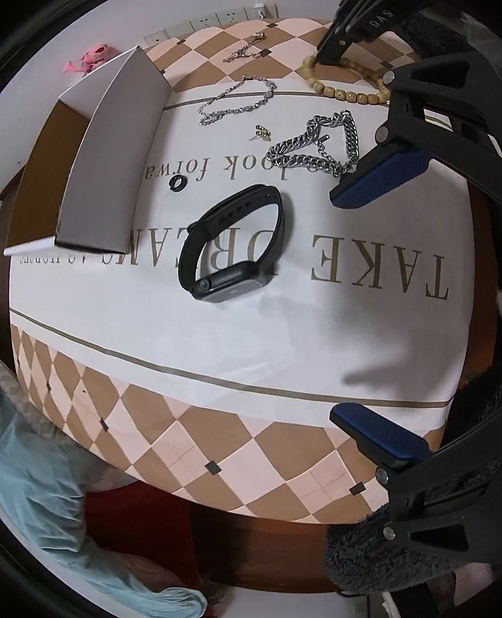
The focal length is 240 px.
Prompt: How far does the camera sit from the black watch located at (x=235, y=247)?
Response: 0.145 m.

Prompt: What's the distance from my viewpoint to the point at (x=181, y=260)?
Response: 0.131 m.

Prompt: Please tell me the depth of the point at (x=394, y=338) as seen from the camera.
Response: 0.131 m.

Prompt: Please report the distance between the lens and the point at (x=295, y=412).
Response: 0.145 m.

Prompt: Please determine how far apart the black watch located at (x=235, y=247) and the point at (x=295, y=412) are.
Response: 0.114 m.

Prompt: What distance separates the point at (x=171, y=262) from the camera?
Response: 0.154 m.

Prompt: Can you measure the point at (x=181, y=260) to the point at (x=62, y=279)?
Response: 0.166 m.

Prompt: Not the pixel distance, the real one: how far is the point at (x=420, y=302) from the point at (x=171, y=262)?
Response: 0.168 m.

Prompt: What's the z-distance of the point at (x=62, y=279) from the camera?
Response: 0.179 m.

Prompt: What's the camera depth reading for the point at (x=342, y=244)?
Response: 0.134 m.

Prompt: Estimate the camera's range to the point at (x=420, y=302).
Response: 0.127 m.

